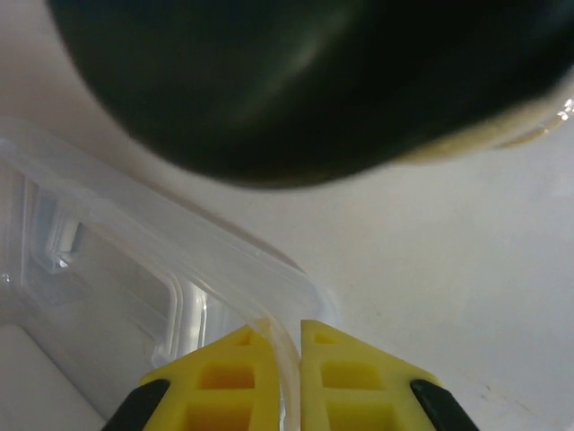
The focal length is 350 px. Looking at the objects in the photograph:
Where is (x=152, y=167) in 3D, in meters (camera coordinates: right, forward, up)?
(-0.066, 0.173, 0.024)

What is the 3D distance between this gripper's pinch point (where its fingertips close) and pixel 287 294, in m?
0.05

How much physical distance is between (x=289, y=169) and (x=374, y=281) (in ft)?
0.17

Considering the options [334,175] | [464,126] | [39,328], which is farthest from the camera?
[39,328]

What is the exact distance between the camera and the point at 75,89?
0.652 feet

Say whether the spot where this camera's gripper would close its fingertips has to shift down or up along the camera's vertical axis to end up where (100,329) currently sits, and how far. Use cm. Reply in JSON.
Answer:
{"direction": "down", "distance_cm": 3.7}

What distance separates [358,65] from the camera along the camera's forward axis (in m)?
0.11

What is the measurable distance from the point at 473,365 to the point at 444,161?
0.211ft

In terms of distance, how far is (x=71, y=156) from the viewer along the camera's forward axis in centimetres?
20.9

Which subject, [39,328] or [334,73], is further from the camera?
[39,328]

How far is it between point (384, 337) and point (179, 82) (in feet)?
0.44

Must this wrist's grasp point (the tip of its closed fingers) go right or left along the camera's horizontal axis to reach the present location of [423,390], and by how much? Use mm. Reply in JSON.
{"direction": "right", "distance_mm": 23}

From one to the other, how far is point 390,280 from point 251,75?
9.1cm

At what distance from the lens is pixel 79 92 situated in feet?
0.65

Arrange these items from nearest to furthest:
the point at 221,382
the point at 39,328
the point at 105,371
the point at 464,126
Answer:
the point at 221,382, the point at 464,126, the point at 105,371, the point at 39,328

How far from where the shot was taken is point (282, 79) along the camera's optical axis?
128 mm

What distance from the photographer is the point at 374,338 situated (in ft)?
0.41

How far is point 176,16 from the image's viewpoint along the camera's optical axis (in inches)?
5.88

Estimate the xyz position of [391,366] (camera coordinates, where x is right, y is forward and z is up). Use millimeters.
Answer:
(21, 68, -30)

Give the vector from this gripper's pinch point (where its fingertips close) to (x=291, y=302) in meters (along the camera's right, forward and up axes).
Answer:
(0.001, 0.046, -0.001)

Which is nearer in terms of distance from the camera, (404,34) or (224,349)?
(224,349)

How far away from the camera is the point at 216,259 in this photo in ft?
0.52

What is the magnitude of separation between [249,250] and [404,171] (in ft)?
0.23

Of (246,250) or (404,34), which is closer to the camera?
(404,34)

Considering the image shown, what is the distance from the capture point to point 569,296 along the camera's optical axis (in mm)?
94

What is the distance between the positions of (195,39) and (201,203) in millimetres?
69

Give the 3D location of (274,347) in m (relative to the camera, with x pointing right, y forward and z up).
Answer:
(-0.002, 0.078, -0.029)
